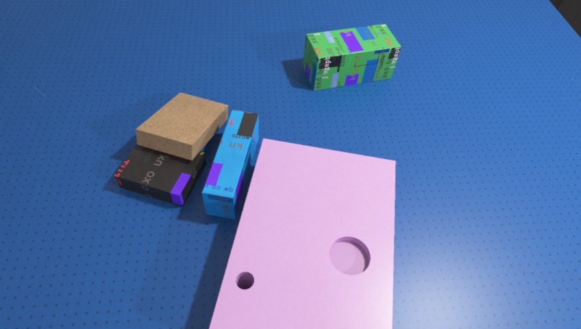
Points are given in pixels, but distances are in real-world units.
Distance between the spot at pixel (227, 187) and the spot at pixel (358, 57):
9.6 inches
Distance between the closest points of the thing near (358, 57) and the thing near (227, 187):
4.2 inches
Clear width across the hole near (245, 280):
0.6 inches
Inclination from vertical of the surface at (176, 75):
90°
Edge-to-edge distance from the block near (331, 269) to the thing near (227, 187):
0.5 inches
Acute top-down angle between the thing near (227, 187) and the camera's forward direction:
5°
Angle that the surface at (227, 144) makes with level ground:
0°
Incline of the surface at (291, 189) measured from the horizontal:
0°
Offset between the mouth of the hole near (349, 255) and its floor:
0.3 inches
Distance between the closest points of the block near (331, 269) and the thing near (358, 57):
5.2 inches
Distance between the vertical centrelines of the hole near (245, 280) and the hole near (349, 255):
3.5 inches
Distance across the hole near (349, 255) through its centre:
1.4 inches
